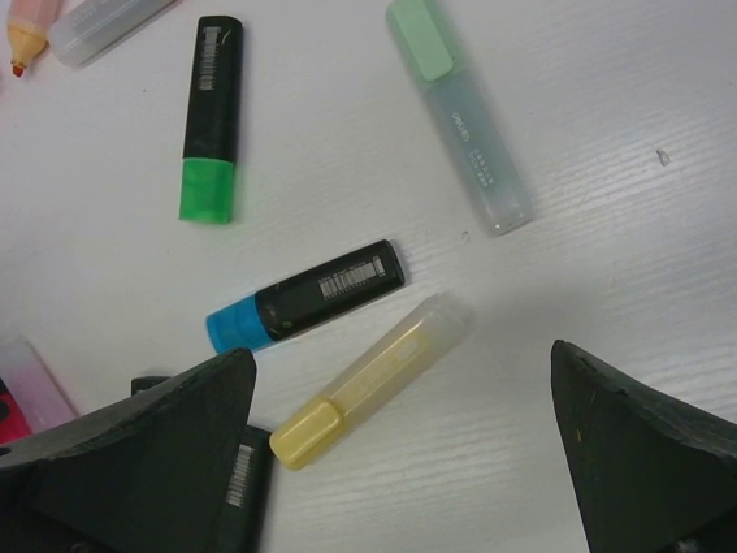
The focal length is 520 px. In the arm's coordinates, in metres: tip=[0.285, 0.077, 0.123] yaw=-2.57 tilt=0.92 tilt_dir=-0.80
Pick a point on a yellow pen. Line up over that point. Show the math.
Yellow pen: at (437, 325)
Going straight down, the gripper lands at: (460, 334)
Offset right in the image ~ -0.010 m
Offset up in the image ~ 0.004 m
Image right, in the arm's axes = (cos(yaw), sin(yaw)) = (cos(-2.57), sin(-2.57)) = (-0.841, -0.541)
Image up, in the arm's axes = (-sin(yaw), cos(yaw)) = (0.541, -0.841)
Move = offset right * image right + offset up * image up = -0.010 * (-0.841, -0.541) + 0.004 * (0.541, -0.841) = (0.011, 0.002) m
New position = tip + move = (0.285, 0.077) + (0.011, 0.002) = (0.296, 0.079) m
Distance to move = sqrt(0.011**2 + 0.002**2) = 0.011 m
Already lined up (within 0.02 m)? 0.011 < 0.02, so yes
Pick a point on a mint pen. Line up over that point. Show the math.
Mint pen: at (432, 50)
Going straight down, the gripper lands at: (460, 334)
Offset right in the image ~ -0.007 m
Offset up in the image ~ 0.128 m
Image right, in the arm's axes = (cos(yaw), sin(yaw)) = (cos(-2.57), sin(-2.57)) = (-0.841, -0.541)
Image up, in the arm's axes = (-sin(yaw), cos(yaw)) = (0.541, -0.841)
Move = offset right * image right + offset up * image up = -0.007 * (-0.841, -0.541) + 0.128 * (0.541, -0.841) = (0.075, -0.104) m
New position = tip + move = (0.285, 0.077) + (0.075, -0.104) = (0.360, -0.027) m
Distance to move = sqrt(0.075**2 + (-0.104)**2) = 0.128 m
Already lined up (within 0.02 m)? 0.128 >= 0.02, so no
